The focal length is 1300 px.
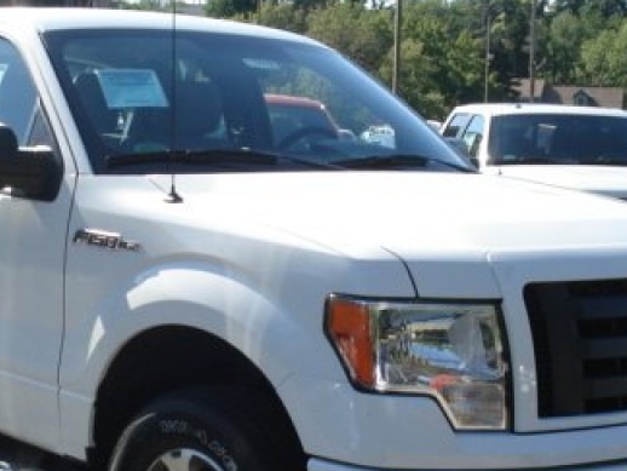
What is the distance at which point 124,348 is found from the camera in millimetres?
3954

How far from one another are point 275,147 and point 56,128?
0.79 m

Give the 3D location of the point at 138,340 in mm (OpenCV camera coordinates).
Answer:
(-531, 319, 3933)

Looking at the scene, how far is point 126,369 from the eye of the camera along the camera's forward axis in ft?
13.2

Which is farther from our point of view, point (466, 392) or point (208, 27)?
point (208, 27)

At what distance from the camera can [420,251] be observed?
342cm

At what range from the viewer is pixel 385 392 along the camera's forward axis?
3304 millimetres

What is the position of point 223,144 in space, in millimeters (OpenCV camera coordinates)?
(-314, -315, 4546)

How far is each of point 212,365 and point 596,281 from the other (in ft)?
3.77

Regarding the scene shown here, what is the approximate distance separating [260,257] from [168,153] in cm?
95

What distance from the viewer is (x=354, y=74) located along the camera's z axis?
5.43 metres

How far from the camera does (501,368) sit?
3.36m

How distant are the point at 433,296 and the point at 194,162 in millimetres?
1322

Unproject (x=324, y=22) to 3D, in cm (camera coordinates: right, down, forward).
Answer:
(54, -1056, 6582)

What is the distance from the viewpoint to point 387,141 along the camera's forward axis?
4.98m

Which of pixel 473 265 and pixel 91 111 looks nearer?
pixel 473 265

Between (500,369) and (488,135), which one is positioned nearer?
(500,369)

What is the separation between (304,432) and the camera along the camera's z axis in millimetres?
3369

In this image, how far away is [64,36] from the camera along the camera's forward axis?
463 centimetres

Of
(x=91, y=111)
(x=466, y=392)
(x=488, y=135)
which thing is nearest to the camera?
(x=466, y=392)

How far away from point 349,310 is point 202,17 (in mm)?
2452

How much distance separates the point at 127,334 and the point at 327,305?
791 mm

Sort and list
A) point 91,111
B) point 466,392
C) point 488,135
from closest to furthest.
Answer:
point 466,392 < point 91,111 < point 488,135
